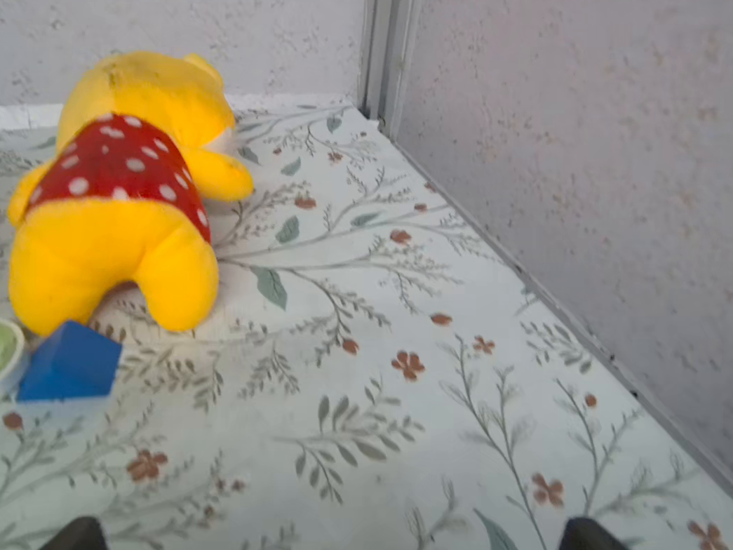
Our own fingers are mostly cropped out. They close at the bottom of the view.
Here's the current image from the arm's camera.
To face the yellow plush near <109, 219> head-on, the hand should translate 10.6 centimetres left and 1.4 centimetres up.
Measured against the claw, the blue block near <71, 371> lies left.
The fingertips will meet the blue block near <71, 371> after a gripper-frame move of 12.2 centimetres left, 4.3 centimetres down and 11.2 centimetres forward.
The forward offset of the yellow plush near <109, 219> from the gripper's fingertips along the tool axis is 14.3 centimetres.
